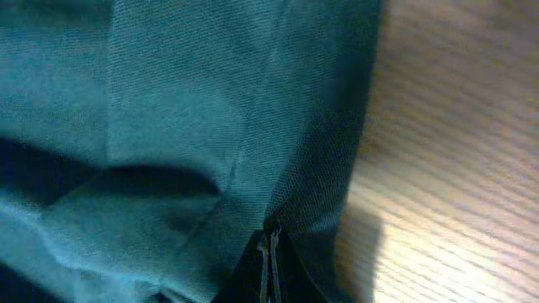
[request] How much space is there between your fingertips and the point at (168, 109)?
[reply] Roughly 6.4 cm.
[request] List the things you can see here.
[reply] Teal cloth, wood-grain surface, dark gripper tips
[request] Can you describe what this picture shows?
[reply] A close-up of dark teal cloth with folds and seams lying on a wood-grain surface, with the dark tips of a gripper at the bottom edge.
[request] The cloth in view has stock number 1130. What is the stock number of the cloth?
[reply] The cloth's stock number is 1130.
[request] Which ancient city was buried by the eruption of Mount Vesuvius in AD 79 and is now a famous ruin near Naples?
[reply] Pompeii
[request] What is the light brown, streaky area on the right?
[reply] It is a surface with a wood-grain look, such as a tabletop or floor.
